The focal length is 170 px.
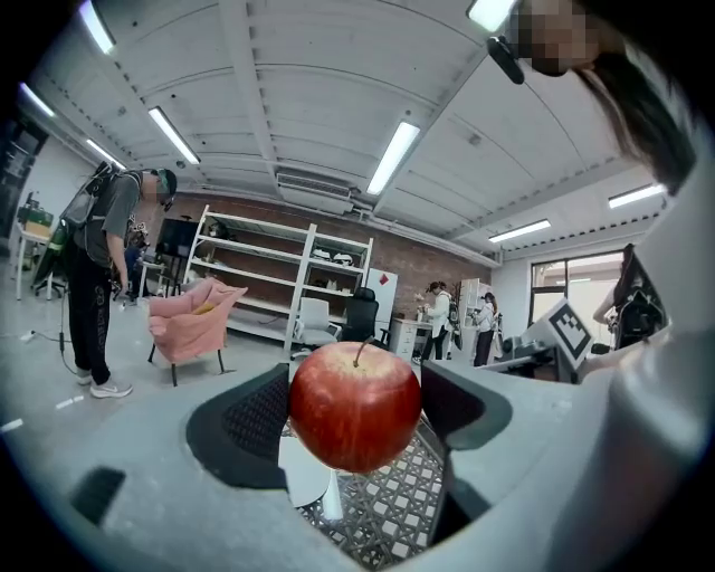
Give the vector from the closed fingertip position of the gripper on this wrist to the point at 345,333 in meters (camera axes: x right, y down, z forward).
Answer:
(-0.177, 0.604, 2.017)

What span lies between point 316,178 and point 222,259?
242.2 cm

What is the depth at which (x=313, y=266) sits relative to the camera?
308.2cm

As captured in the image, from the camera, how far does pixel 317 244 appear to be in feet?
10.240

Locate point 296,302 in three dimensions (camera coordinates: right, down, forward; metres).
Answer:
(-0.928, 0.288, 2.415)

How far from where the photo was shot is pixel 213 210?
2.834 m

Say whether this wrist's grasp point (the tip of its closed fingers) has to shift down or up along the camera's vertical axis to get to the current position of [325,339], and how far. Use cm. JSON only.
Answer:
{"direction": "down", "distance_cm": 71.1}

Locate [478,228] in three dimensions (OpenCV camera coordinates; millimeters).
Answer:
(2414, -1100, 2886)

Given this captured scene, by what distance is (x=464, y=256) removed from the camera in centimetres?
404.3

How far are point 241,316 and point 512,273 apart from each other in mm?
6715

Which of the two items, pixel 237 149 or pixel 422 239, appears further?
pixel 422 239

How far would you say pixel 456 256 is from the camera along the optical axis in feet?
13.473

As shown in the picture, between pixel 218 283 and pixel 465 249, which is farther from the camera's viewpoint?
pixel 465 249

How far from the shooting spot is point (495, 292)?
4.221 metres

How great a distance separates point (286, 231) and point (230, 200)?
180.8cm

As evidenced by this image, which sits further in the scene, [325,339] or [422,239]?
[422,239]

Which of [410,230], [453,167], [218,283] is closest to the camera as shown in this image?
[218,283]

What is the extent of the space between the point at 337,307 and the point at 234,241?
222.3 cm

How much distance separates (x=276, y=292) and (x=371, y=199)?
2.588 meters

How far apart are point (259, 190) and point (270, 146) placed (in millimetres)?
1430

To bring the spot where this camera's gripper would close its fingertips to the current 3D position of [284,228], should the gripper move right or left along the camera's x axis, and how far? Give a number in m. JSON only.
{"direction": "left", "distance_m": 1.227}

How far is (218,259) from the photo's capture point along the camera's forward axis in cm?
280.5

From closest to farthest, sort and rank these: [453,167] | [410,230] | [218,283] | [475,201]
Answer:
1. [218,283]
2. [453,167]
3. [475,201]
4. [410,230]

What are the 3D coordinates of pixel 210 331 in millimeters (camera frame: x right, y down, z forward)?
(-1181, 386, 1059)

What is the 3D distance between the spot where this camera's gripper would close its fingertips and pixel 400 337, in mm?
3116

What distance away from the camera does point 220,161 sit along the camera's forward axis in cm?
223.6

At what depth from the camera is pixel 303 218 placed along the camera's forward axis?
10.756ft
